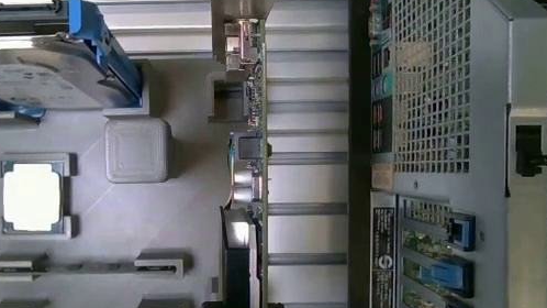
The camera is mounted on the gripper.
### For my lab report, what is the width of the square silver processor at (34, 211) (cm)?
4.6cm

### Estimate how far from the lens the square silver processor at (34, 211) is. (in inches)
12.6in

